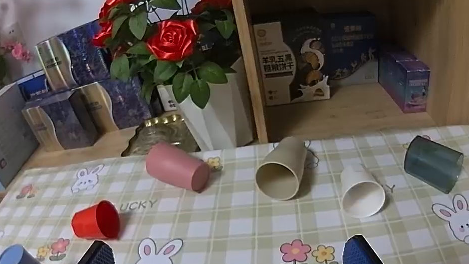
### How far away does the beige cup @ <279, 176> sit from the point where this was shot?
51.8 centimetres.

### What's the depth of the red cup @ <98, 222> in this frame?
46.6 centimetres.

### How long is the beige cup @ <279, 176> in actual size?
11.1 centimetres.

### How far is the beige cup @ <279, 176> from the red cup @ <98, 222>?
31.0 centimetres.

